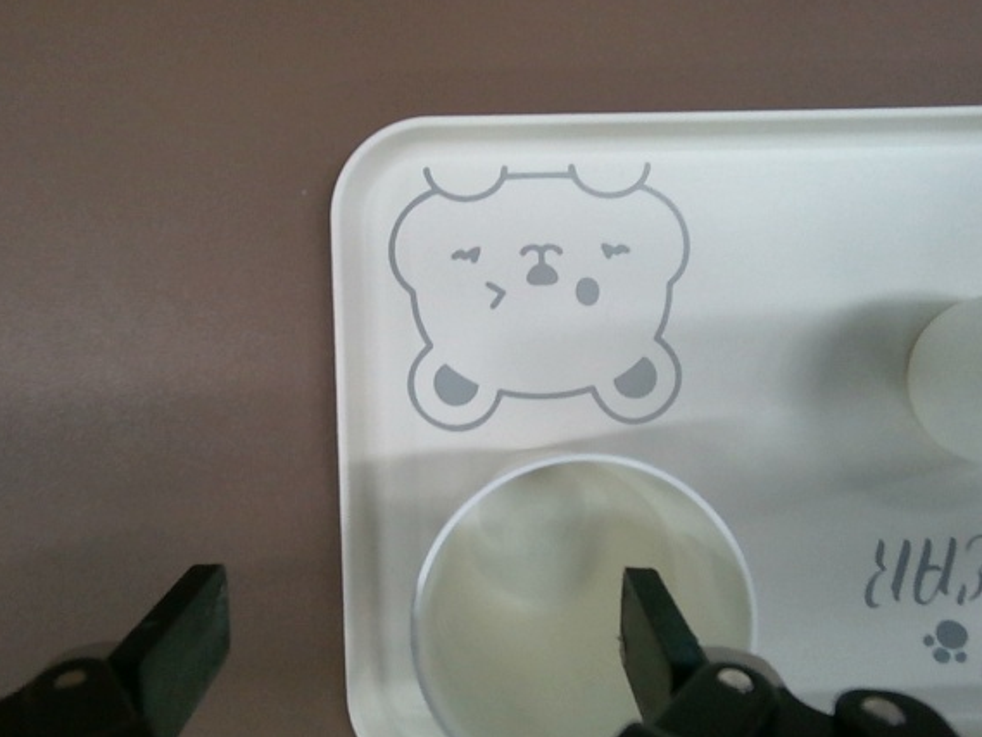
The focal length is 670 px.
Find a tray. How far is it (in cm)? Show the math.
Pixel: (730, 356)
Edges: (338, 434), (921, 431)
Size in the image = sqrt((921 - 338)^2 + (434 - 431)^2) = 583 px
True size: about 20.3 cm
Distance from the camera = focal length * true size / size in the image = 670 * 20.3 / 583 = 23.3 cm
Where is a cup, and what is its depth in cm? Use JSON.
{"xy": [516, 611], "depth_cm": 22.0}
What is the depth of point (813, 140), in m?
0.234
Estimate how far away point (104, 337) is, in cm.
22.8
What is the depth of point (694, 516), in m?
0.204
